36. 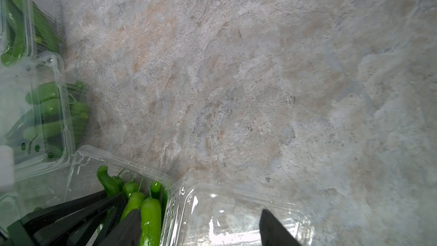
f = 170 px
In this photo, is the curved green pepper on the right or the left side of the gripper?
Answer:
Left
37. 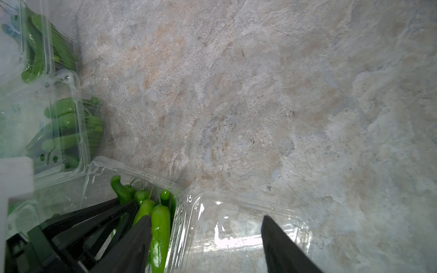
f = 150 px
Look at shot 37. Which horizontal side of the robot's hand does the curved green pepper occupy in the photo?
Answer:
Left
